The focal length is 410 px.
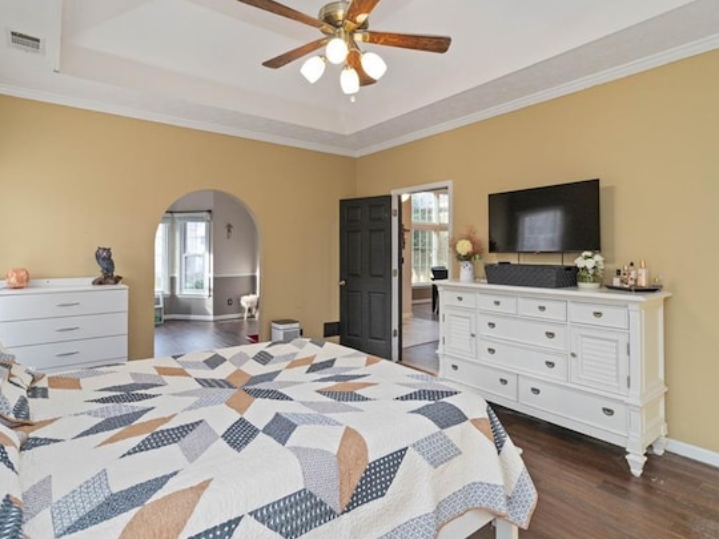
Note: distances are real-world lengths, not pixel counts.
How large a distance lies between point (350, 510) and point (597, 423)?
7.27 ft

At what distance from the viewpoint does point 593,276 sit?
309 centimetres

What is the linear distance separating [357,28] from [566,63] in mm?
1778

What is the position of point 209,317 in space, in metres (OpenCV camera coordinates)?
(-2.86, 0.91, 7.83)

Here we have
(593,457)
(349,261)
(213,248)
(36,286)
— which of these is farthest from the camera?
(213,248)

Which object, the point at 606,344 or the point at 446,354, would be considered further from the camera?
the point at 446,354

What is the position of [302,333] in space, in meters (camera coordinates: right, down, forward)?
(-0.72, 0.81, 5.23)

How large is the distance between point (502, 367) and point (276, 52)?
3.24 metres

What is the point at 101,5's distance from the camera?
8.96ft

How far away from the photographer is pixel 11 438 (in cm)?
124

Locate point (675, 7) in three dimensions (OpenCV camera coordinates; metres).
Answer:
(1.83, -1.52, 2.42)

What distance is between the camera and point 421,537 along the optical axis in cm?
140

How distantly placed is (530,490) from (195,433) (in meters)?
1.35

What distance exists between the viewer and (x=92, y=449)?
129 centimetres

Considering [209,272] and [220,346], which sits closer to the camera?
[220,346]

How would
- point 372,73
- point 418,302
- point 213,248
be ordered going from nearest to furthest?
point 372,73 → point 213,248 → point 418,302

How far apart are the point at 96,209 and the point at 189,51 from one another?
1.70 meters

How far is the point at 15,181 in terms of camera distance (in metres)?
3.45

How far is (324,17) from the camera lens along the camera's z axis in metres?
2.20

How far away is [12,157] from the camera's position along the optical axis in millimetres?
3431

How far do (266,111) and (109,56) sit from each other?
1.44 meters

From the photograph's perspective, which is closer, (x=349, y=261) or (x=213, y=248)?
(x=349, y=261)

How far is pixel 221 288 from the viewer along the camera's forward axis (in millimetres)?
7962
